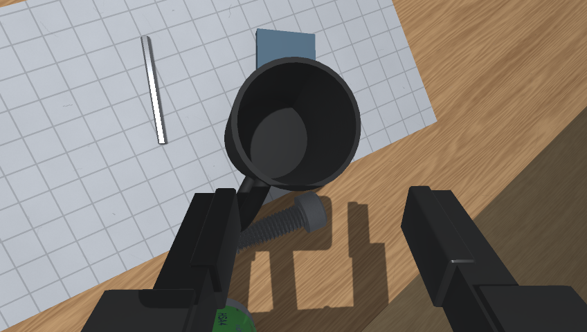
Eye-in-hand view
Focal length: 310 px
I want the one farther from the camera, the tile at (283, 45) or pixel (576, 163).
Pixel (576, 163), it's more distant.
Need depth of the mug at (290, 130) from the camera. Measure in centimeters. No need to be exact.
The camera is 26 centimeters from the mug at (290, 130).
